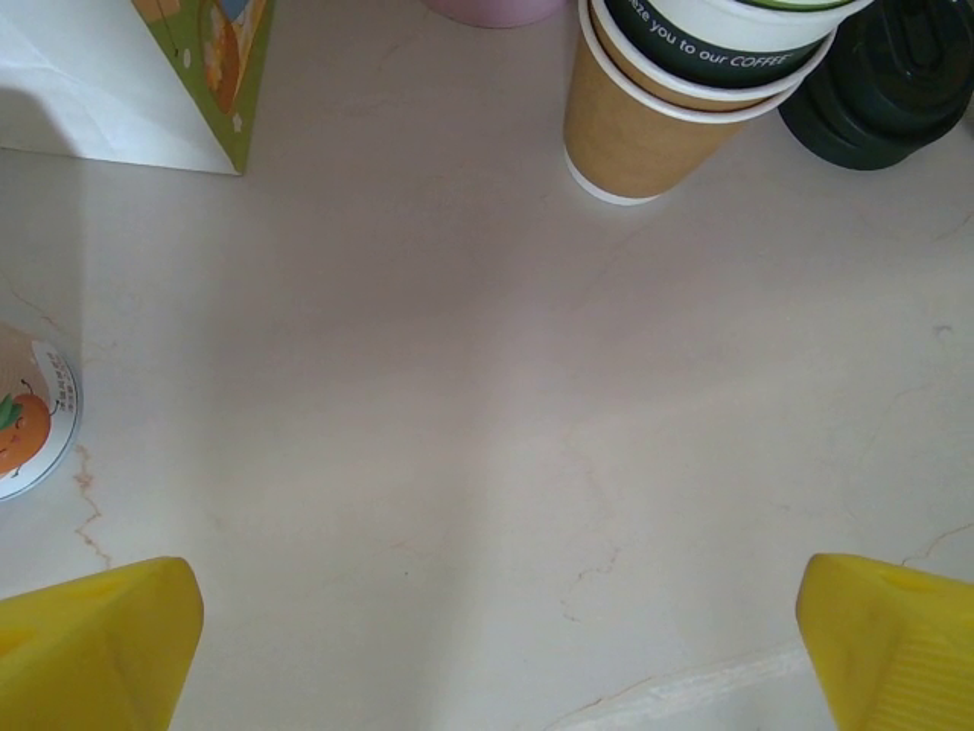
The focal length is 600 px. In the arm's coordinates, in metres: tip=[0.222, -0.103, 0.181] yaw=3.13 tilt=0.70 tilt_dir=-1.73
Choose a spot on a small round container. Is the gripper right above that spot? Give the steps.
Small round container: pixel (38, 384)
Spot straight below the gripper: (450, 540)
Offset right in the image ≈ -0.158 m
Offset up in the image ≈ 0.061 m
Image right, in the arm's axes = (cos(yaw), sin(yaw)) = (cos(3.13), sin(3.13)) = (-1.000, 0.012)
Image up, in the arm's axes = (-sin(yaw), cos(yaw)) = (-0.012, -1.000)
Move = offset right × image right + offset up × image up = -0.158 × (-1.000, 0.012) + 0.061 × (-0.012, -1.000) = (0.157, -0.063) m
Target = tip + move = (0.222, -0.103) + (0.157, -0.063) = (0.379, -0.166) m
Length of the move = √(0.157² + (-0.063)²) = 0.169 m
Lined up (within 0.02 m)? 0.169 ≥ 0.02, so no
